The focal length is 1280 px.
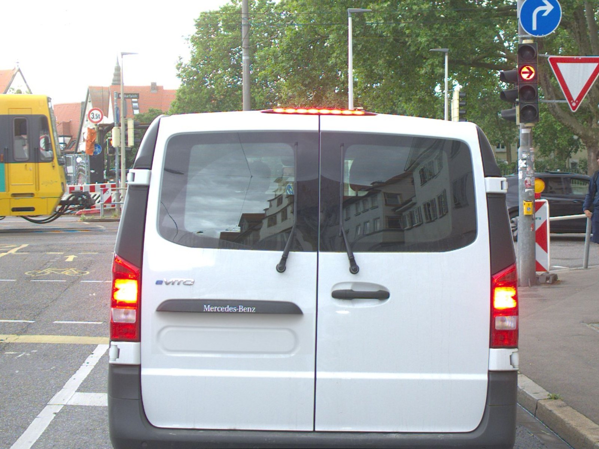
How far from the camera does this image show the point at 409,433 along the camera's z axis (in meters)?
5.44

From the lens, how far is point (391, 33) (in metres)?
44.0

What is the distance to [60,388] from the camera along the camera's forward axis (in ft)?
31.2

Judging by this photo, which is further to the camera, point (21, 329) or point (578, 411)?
point (21, 329)

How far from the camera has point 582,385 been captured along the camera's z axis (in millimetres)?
9397

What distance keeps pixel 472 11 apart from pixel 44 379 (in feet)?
113

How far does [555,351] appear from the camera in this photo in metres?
11.2

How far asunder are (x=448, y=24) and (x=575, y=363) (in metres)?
32.2

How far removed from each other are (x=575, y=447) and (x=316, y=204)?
10.4 ft

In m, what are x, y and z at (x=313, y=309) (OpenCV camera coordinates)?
(0.06, 0.36, 5.45)

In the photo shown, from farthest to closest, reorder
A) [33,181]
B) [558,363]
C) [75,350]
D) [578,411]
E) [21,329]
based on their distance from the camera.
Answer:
1. [33,181]
2. [21,329]
3. [75,350]
4. [558,363]
5. [578,411]

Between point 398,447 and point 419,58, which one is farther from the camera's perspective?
point 419,58

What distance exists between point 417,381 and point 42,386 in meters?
4.79

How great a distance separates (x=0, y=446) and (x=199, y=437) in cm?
252

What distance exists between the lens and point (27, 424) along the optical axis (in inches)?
323

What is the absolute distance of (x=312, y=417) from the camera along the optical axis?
5.47m

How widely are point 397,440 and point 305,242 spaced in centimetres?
93

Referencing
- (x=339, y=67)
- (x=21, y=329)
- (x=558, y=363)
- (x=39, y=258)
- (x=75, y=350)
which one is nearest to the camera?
(x=558, y=363)

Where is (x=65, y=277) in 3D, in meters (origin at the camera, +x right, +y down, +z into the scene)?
(-3.40, 0.77, 18.60)

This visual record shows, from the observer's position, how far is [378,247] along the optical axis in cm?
542

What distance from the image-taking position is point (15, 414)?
853 centimetres

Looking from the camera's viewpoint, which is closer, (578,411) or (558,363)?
(578,411)

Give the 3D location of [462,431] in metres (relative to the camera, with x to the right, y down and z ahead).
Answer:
(0.70, 0.88, 5.51)
